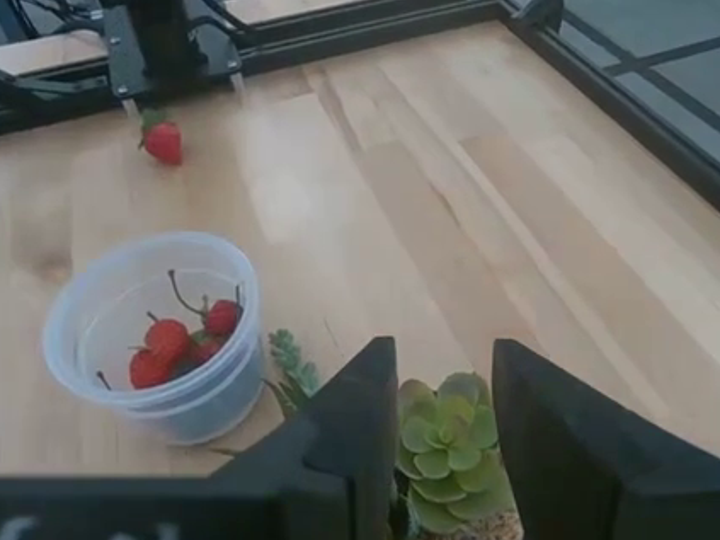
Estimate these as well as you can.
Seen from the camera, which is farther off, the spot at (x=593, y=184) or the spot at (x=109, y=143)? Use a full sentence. Ranking the spot at (x=593, y=184) and the spot at (x=109, y=143) by depth, the farther comes out as the spot at (x=109, y=143).
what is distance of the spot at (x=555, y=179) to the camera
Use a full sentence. The spot at (x=555, y=179) lies at roughly 17.8 in from the camera.
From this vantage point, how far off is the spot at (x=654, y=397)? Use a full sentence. The camera sees the spot at (x=654, y=397) at a depth of 12.5 in.
